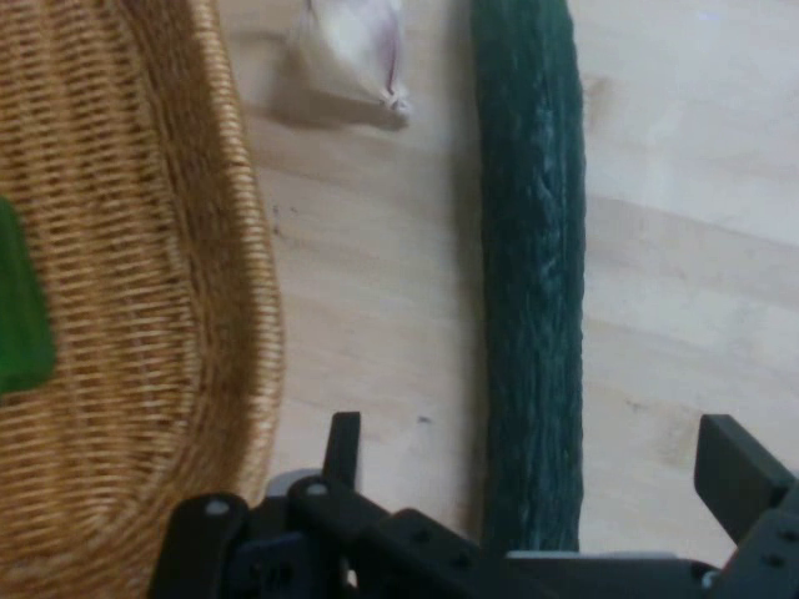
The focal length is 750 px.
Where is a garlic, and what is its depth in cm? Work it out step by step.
Pixel: (347, 43)
Edge pixels: (299, 58), (402, 58)
Apparent size = 402 - 299 = 103 px
True size ~ 4.0 cm
Distance = focal length * true size / apparent size = 750 * 4.0 / 103 = 29.1 cm
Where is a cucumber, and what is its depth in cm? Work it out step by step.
Pixel: (526, 55)
Edge pixels: (484, 277), (582, 275)
Apparent size = sqrt((582 - 484)**2 + (277 - 275)**2) = 98 px
True size ~ 3.6 cm
Distance = focal length * true size / apparent size = 750 * 3.6 / 98 = 27.6 cm
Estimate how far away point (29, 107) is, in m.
0.315
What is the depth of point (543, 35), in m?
0.280
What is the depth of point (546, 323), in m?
0.275
